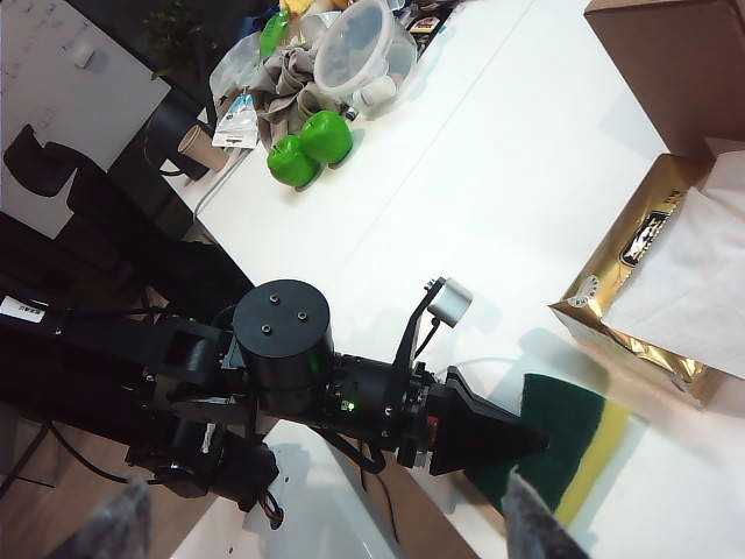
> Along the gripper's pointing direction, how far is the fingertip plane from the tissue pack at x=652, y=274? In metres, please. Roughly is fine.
0.21 m
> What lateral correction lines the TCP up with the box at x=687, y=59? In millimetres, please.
right 167 mm
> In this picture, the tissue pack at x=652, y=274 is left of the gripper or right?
right
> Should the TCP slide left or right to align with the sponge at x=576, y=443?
right
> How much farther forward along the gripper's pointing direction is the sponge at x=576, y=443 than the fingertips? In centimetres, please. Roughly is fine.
18 cm
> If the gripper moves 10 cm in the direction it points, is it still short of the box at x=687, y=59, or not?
yes
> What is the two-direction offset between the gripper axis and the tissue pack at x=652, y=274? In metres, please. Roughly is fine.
right 0.17 m, down 0.08 m
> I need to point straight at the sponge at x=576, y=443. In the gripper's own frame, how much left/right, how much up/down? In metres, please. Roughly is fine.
right 0.13 m, down 0.19 m
